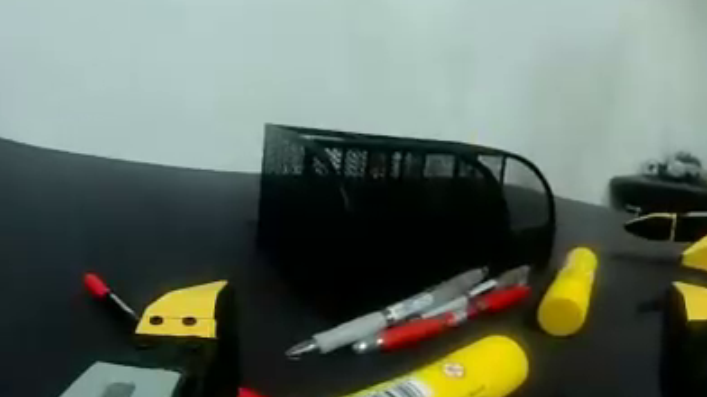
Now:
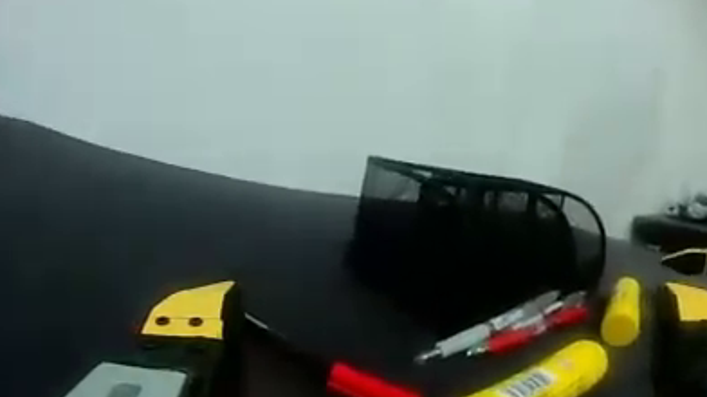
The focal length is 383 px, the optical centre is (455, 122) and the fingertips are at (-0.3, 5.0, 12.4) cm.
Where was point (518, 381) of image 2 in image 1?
[371, 395]
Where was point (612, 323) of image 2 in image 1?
[551, 308]
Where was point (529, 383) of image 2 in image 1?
out of view
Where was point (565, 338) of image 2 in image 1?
[485, 329]
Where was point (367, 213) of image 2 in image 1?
[268, 190]
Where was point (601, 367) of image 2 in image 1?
[519, 371]
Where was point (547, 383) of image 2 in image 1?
out of view
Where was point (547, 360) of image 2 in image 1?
[432, 364]
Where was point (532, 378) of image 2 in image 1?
[392, 391]
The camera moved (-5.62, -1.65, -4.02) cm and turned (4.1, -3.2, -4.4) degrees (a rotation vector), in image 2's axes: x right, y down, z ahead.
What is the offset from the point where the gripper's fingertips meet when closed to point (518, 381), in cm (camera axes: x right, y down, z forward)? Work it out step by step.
Match in image 1: (371, 395)
Lens distortion: too large to triangulate
Depth by eye ≈ 13.6 cm
Right of the camera ≈ 2.7 cm
Down from the camera ≈ 11.2 cm
Offset = (right, down, depth) − fingertips = (2.7, 11.2, 13.6) − (-0.3, 5.0, 12.4) = (3.0, 6.2, 1.2) cm
Between the fingers? no
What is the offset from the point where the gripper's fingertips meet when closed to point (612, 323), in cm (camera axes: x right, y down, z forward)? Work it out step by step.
Match in image 1: (551, 308)
Lens distortion: too large to triangulate
Depth by eye ≈ 23.1 cm
Right of the camera ≈ 11.3 cm
Down from the camera ≈ 14.5 cm
Offset = (right, down, depth) − fingertips = (11.3, 14.5, 23.1) − (-0.3, 5.0, 12.4) = (11.6, 9.5, 10.7) cm
Between the fingers? no
